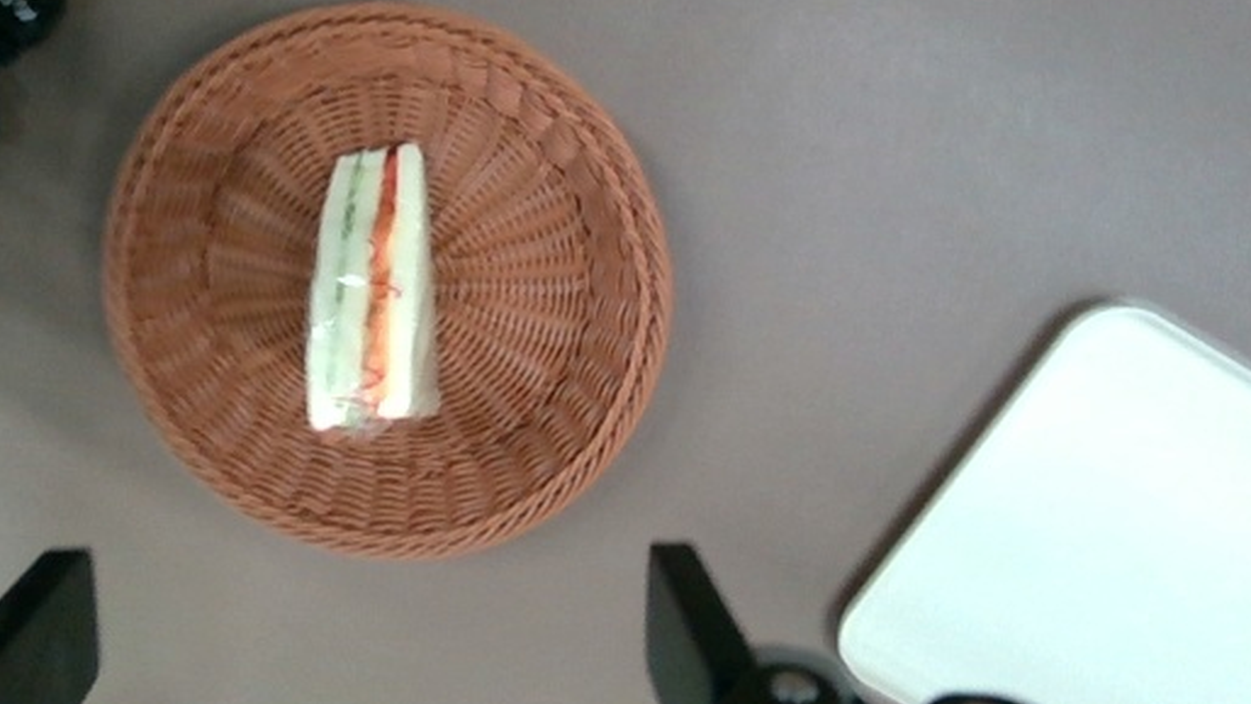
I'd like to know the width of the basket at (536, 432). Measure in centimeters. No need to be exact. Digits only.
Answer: 29
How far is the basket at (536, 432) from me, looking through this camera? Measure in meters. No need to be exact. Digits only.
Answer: 0.53
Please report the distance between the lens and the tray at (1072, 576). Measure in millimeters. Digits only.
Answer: 537
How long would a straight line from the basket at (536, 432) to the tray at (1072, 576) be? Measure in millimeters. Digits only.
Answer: 319
